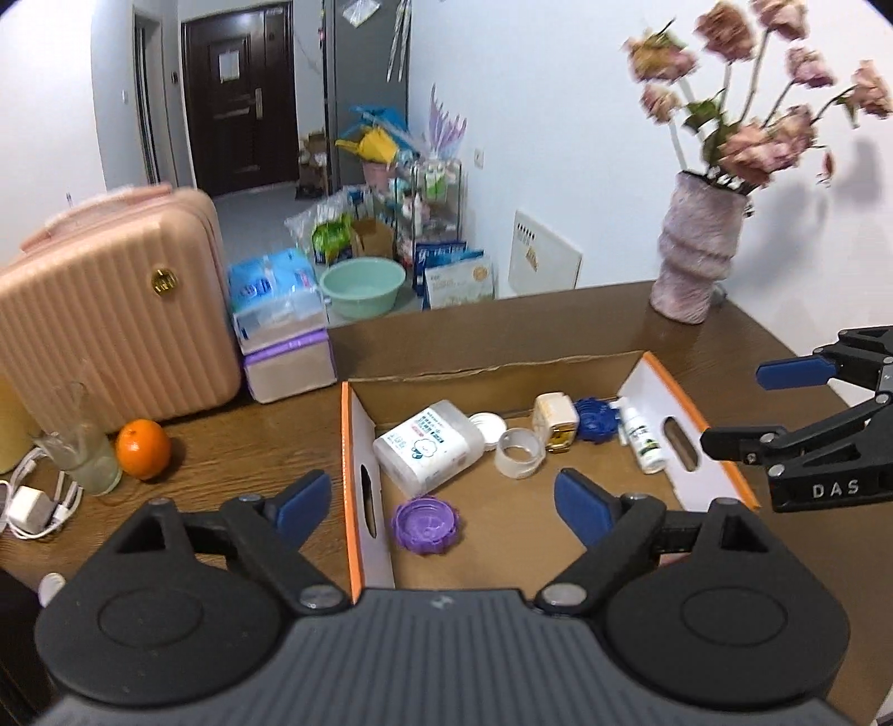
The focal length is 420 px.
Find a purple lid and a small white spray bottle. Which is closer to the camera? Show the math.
Purple lid: pixel (427, 525), depth ≈ 32.2 cm
Small white spray bottle: pixel (642, 442), depth ≈ 38.3 cm
Comparison: 32.2 < 38.3
Answer: purple lid
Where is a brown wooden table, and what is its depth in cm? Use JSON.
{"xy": [235, 453], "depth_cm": 38.9}
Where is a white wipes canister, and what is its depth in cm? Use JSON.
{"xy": [427, 447], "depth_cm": 35.2}
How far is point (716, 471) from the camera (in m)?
0.316
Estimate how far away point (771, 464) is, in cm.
13.4
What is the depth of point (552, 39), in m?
0.977
